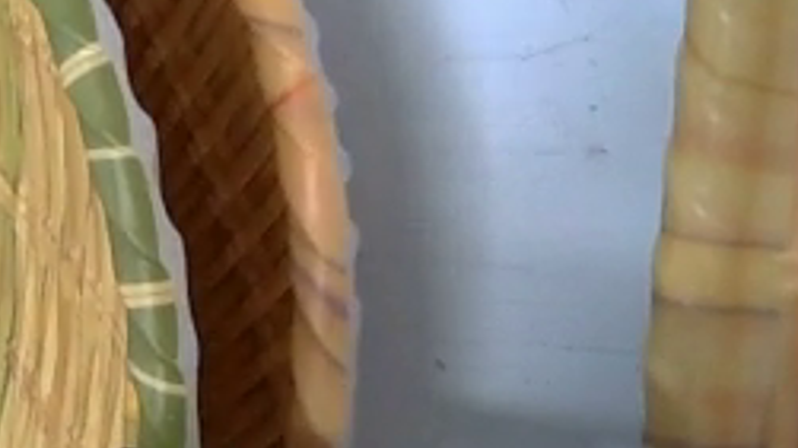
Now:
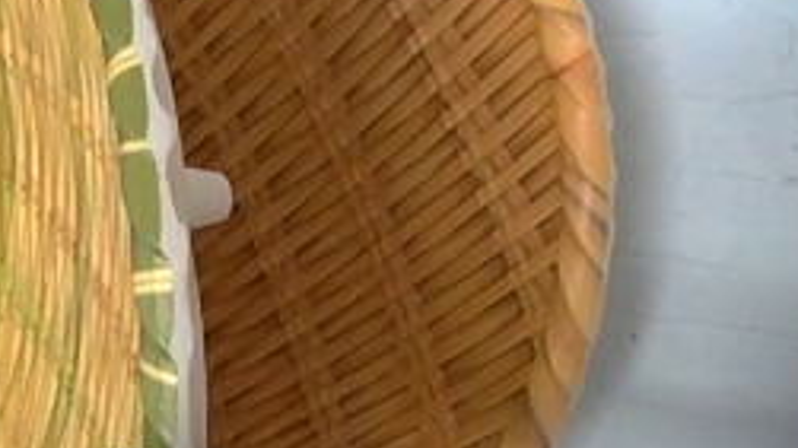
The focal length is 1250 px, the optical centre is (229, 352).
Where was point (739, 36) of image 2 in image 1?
out of view
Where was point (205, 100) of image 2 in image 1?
out of view
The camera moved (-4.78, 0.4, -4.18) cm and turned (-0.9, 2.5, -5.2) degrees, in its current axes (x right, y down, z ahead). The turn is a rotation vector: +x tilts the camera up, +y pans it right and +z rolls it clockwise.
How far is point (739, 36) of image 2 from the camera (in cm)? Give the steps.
Match in image 1: out of view, so can't triangulate
Depth: about 19.5 cm
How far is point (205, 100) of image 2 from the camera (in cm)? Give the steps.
Match in image 1: out of view, so can't triangulate
Depth: about 24.7 cm
